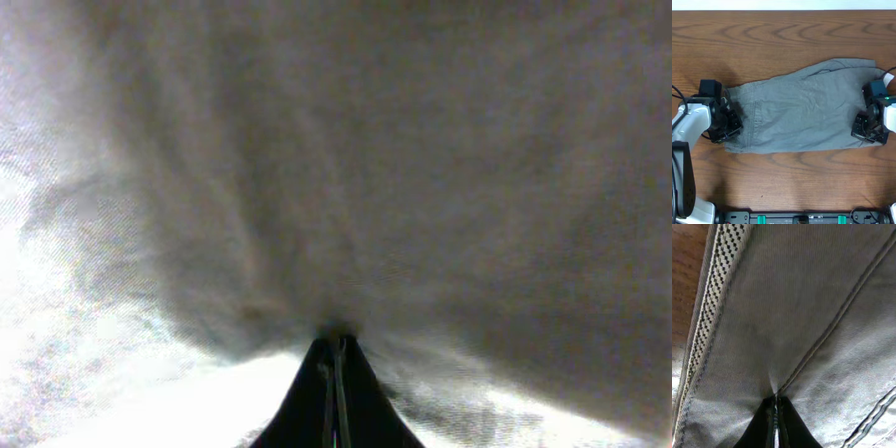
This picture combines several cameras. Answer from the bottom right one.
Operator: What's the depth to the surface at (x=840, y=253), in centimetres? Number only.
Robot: 7.2
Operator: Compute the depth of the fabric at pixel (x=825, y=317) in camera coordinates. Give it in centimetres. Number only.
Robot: 8.1
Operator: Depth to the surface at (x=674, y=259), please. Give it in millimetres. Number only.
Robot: 62
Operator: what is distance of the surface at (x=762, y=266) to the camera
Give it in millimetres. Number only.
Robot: 66
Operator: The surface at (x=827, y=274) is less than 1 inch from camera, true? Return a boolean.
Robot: False
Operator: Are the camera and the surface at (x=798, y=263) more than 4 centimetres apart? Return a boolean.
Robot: True
